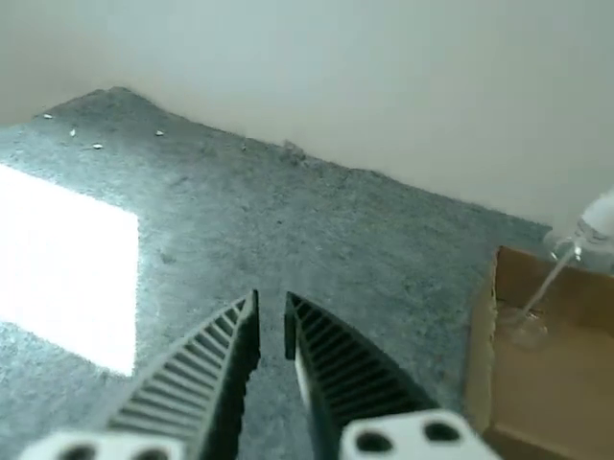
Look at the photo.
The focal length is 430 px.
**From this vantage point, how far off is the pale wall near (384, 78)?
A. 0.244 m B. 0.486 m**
B

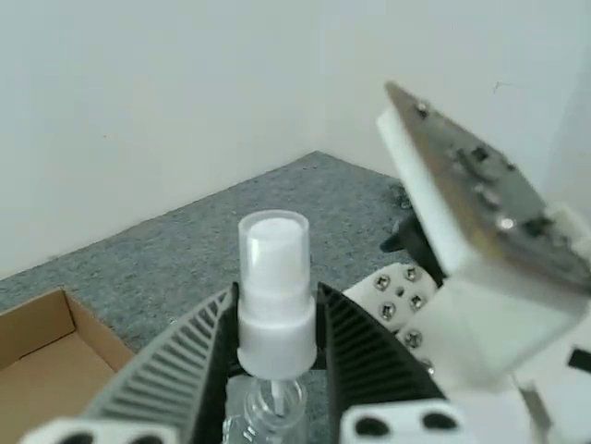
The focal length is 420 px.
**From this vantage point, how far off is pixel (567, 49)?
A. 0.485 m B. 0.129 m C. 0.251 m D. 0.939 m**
A

